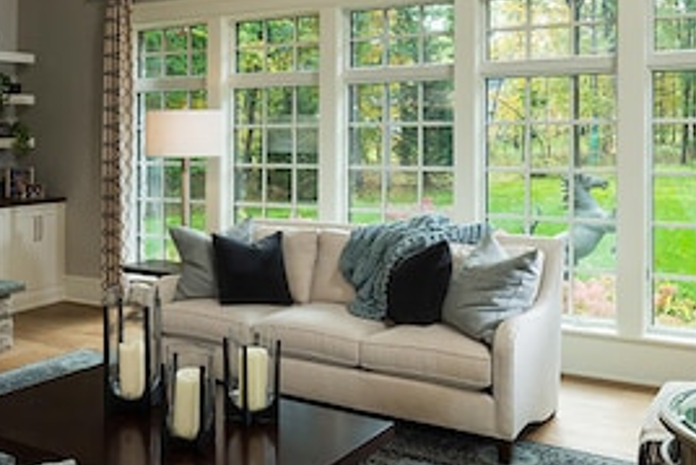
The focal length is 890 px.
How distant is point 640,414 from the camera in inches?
187

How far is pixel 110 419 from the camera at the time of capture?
3024 millimetres

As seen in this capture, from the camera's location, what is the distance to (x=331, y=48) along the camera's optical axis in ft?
19.4

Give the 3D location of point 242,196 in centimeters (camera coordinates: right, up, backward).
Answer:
(-78, 27, -652)

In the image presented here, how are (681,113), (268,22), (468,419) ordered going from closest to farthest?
(468,419) → (681,113) → (268,22)

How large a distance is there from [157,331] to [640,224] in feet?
10.1

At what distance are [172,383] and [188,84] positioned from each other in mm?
4176

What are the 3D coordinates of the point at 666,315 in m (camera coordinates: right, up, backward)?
(1.70, -0.43, -5.22)

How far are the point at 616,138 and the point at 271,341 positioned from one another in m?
2.89

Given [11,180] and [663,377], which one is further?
[11,180]

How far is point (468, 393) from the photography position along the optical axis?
13.3 feet

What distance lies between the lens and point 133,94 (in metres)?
6.61

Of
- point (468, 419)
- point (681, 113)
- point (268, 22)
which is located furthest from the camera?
point (268, 22)

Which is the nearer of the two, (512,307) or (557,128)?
(512,307)

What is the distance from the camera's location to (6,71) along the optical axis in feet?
23.1

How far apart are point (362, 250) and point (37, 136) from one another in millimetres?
3770

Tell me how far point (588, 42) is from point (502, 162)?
2.80 feet

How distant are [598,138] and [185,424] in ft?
10.9

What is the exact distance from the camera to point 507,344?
156 inches

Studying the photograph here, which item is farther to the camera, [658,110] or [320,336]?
[658,110]

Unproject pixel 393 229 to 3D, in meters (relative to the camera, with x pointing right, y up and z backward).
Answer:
(0.22, 0.02, -4.70)

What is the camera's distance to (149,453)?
2.76 meters

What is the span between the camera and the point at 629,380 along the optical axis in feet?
17.2
